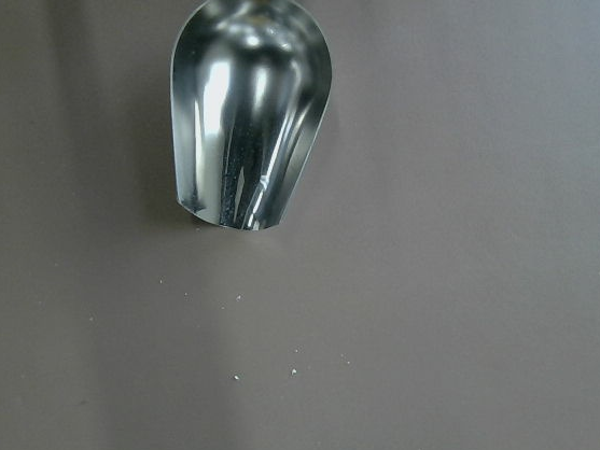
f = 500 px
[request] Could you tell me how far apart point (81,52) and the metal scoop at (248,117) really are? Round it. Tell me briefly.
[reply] From point (81,52) to the metal scoop at (248,117) it is 13 cm.
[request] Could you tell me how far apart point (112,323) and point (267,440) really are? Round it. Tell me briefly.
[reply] From point (112,323) to point (267,440) it is 13 cm.
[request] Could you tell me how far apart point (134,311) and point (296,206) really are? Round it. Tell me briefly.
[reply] From point (134,311) to point (296,206) it is 13 cm.
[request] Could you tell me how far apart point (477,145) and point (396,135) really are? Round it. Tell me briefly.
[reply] From point (477,145) to point (396,135) it is 6 cm.
